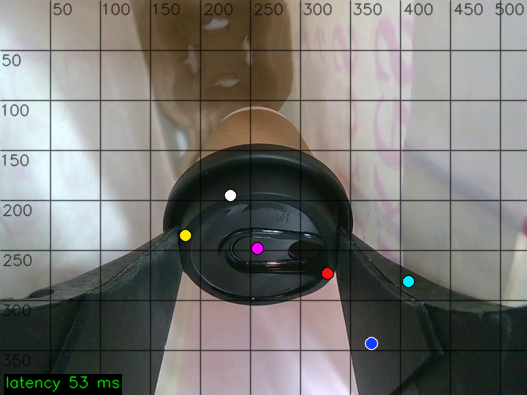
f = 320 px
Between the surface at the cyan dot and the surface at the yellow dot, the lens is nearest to the surface at the cyan dot.
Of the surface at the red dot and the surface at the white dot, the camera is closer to the surface at the white dot.
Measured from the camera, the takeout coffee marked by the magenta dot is 0.144 m away.
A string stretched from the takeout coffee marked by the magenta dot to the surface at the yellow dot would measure 0.032 m.
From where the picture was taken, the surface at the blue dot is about 0.094 m away.
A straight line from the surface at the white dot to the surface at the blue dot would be 0.070 m long.
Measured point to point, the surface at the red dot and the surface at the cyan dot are 0.063 m apart.
